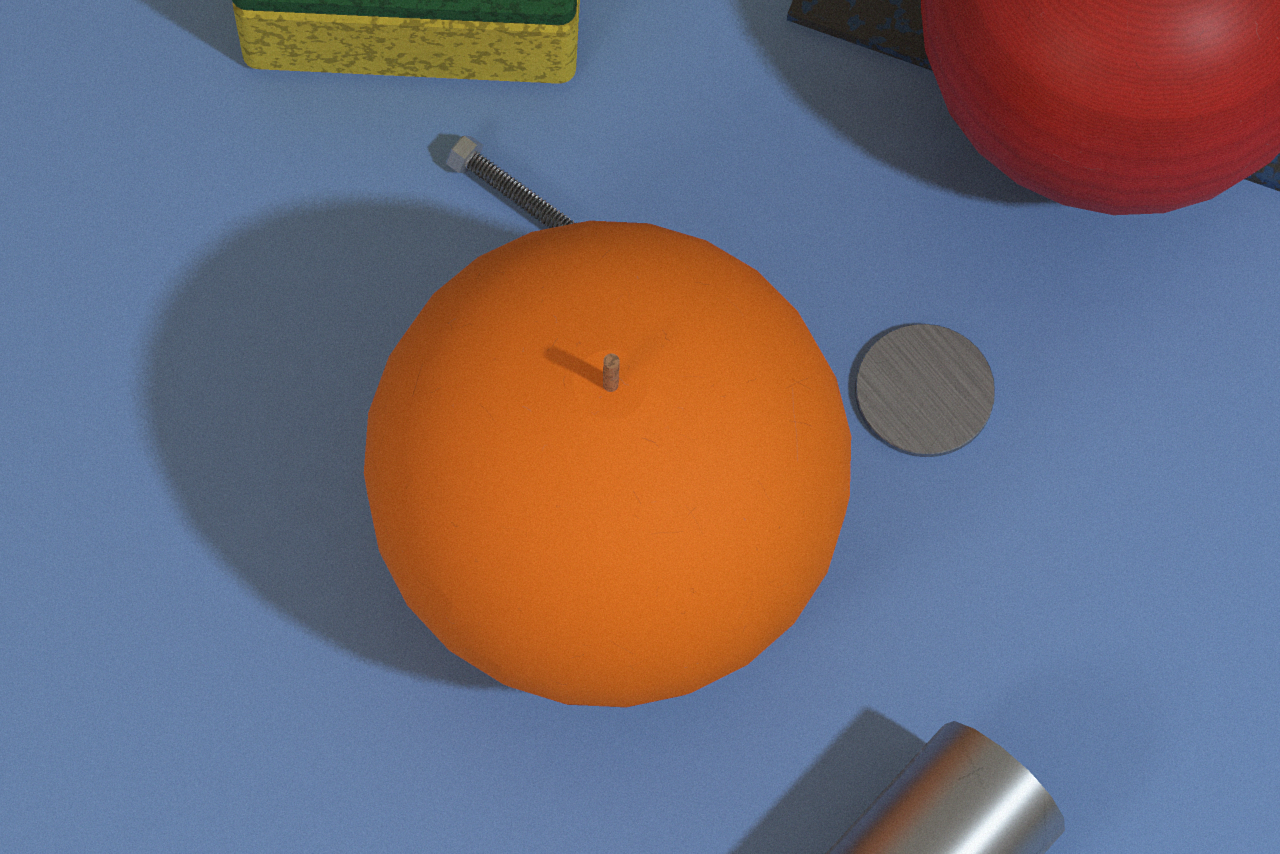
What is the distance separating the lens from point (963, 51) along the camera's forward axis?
598 mm

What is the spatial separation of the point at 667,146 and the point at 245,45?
0.261 ft

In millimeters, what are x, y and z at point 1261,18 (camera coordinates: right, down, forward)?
(104, -68, 584)

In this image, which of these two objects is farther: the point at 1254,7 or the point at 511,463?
the point at 1254,7

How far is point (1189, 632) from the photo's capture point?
614 mm

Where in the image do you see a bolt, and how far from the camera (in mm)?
(503, 182), 636 mm

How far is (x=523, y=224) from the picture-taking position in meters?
0.639

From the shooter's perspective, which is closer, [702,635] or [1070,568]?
[702,635]

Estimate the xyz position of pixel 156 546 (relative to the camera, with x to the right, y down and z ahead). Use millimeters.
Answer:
(-85, 21, 616)

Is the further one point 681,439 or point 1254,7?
point 1254,7

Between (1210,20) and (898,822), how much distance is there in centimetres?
14.3

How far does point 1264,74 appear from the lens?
0.588 metres

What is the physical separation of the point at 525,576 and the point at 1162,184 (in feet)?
0.443

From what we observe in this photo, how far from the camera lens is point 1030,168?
0.605 metres

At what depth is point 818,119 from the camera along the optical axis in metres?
0.647

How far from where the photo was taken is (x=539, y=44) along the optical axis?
2.072ft

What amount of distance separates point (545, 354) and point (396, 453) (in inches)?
1.21

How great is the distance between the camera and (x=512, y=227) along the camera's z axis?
25.13 inches
